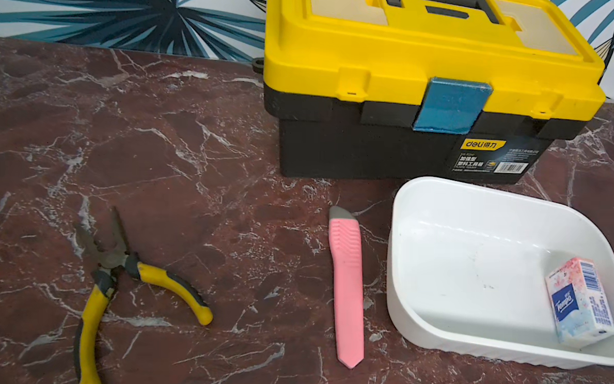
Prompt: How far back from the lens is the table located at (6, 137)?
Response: Around 0.430 meters

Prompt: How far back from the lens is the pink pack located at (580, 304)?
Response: Around 0.303 meters

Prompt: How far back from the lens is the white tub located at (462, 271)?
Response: Around 0.364 meters

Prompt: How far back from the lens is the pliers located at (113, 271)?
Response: Around 0.339 meters

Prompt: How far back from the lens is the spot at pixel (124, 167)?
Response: Around 0.420 meters

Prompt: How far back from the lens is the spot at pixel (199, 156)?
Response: Around 0.438 meters

